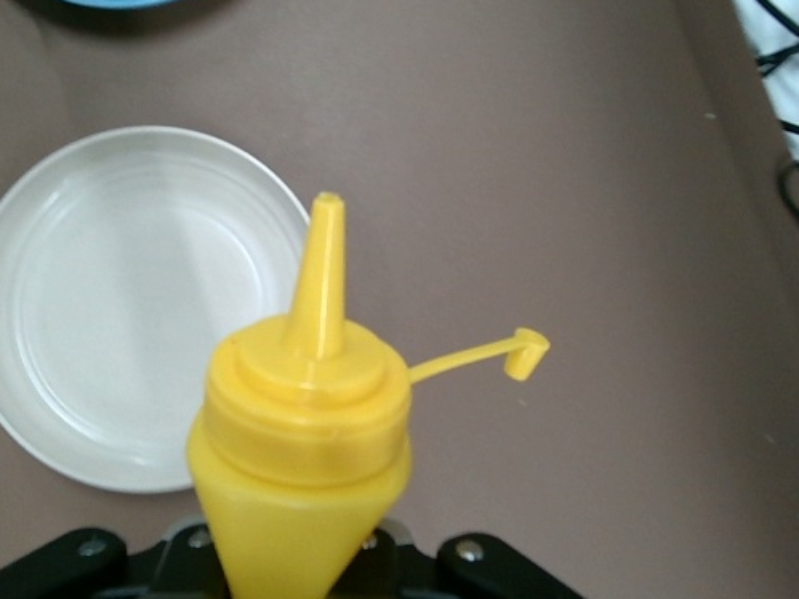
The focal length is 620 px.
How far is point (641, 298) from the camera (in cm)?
38.2
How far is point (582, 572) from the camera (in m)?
0.362
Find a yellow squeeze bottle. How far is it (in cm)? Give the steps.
Pixel: (300, 446)
Edges: (209, 367), (399, 496)
Size in the image = sqrt((399 - 209)^2 + (496 - 367)^2) = 230 px
Actual size ≈ 3.9 cm
Distance from the camera = focal length * actual size / size in the image = 620 * 3.9 / 230 = 10.5 cm
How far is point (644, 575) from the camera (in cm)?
36.4
